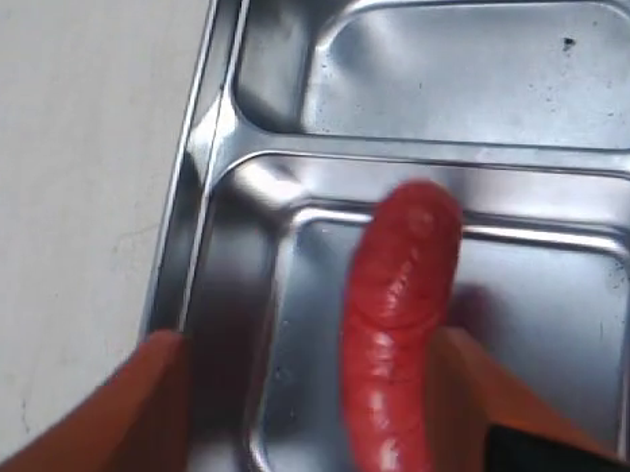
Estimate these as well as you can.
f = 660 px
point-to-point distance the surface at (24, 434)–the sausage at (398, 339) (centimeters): 18.4
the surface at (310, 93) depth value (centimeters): 25.9
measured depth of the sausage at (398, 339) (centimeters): 17.6
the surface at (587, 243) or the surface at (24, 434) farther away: surface at (24, 434)
